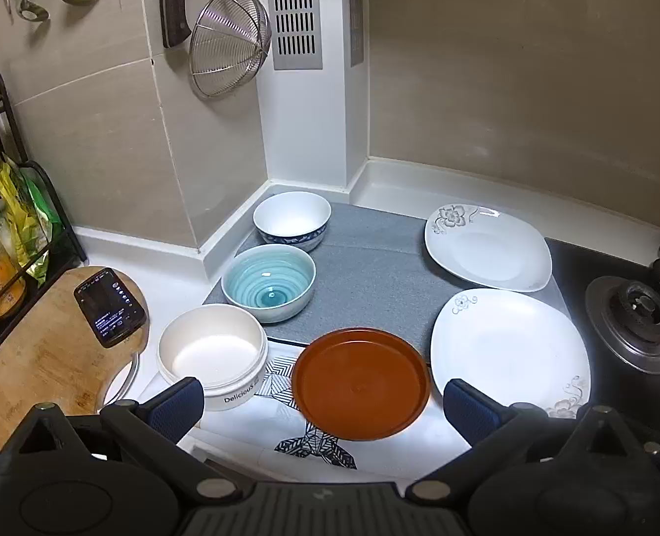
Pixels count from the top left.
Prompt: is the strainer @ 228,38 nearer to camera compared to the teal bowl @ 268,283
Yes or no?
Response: yes

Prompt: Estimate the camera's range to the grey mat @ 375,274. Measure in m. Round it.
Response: approx. 0.52 metres

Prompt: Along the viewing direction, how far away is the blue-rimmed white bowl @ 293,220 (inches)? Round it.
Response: approx. 22 inches

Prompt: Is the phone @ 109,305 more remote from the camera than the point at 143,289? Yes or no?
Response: no

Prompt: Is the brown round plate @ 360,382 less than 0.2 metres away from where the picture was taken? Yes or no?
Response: no

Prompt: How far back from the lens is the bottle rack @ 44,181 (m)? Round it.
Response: approx. 0.44 metres

